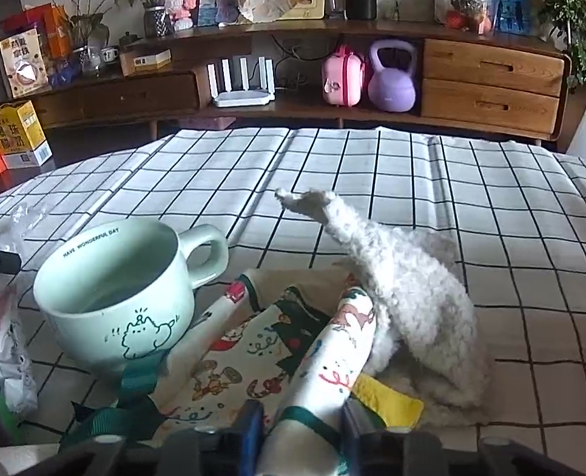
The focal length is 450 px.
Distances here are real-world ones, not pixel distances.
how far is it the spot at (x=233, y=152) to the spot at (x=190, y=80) From the spot at (x=233, y=152) to the spot at (x=190, y=80) it is 1297 millimeters.
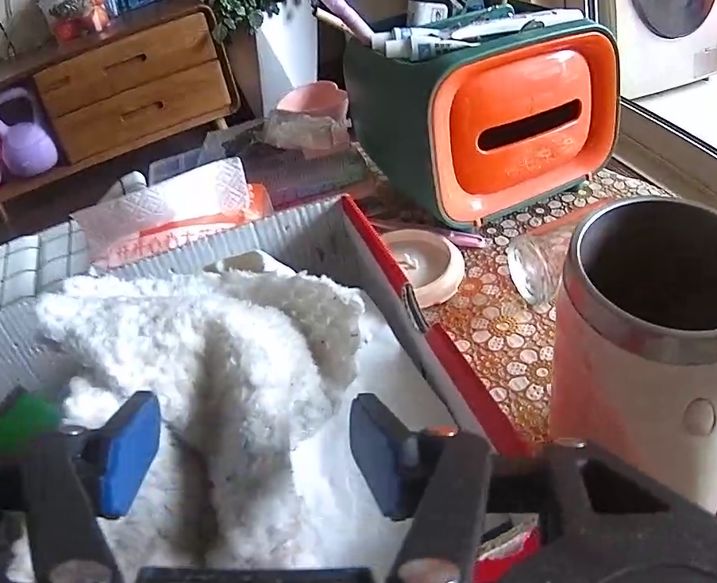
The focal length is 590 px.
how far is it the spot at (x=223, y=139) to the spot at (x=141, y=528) From the spot at (x=223, y=139) to the spot at (x=141, y=528) it is 435 millimeters.
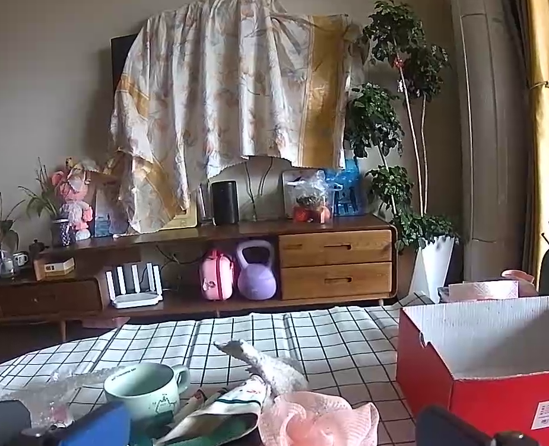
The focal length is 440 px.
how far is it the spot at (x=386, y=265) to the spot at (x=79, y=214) From the spot at (x=386, y=265) to the spot at (x=79, y=214) it is 1511 millimeters.
